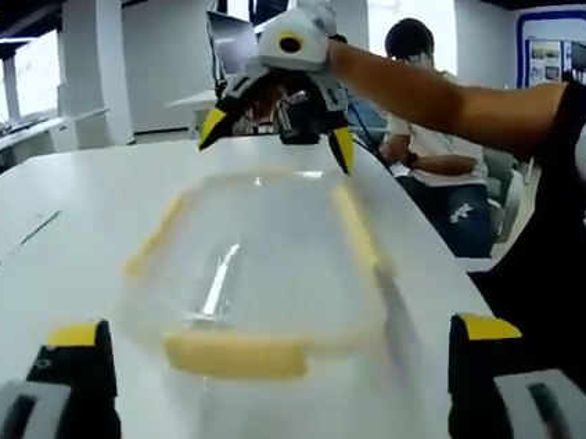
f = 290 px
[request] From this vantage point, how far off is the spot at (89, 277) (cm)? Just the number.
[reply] 25.3
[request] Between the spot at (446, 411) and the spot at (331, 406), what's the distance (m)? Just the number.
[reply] 0.075
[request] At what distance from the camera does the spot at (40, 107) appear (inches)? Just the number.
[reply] 134.8
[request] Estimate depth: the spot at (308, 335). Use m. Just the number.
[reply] 0.208
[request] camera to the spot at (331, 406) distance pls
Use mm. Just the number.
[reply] 155
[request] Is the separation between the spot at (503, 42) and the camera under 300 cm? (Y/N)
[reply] N
